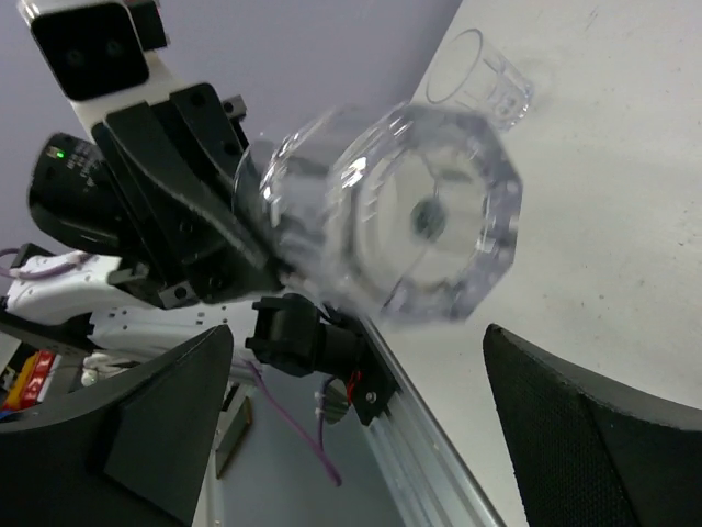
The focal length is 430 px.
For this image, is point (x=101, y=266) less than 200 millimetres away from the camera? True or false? false
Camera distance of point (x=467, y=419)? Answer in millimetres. 400 millimetres
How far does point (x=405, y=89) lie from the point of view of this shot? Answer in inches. 29.0 inches
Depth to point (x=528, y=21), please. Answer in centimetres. 50.7 centimetres
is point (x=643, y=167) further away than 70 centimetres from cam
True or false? false
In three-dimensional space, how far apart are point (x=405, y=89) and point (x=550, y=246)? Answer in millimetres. 467 millimetres
